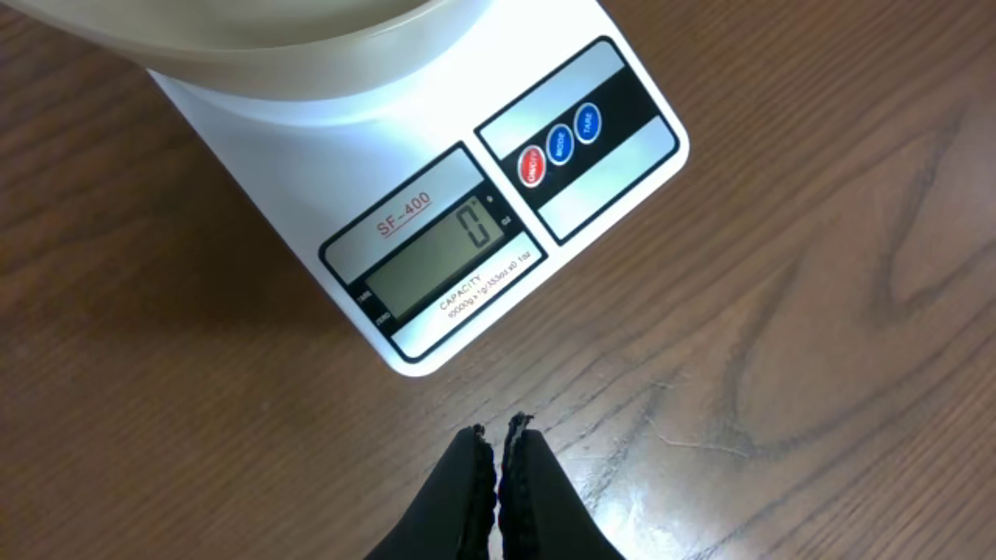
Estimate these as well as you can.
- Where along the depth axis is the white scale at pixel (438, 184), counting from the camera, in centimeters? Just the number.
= 18.8
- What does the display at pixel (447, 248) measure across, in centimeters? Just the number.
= 2.0
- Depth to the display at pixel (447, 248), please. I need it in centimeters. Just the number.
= 18.9
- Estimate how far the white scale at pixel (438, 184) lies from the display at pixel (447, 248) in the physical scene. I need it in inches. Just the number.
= 0.9
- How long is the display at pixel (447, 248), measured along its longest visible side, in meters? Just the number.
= 0.051
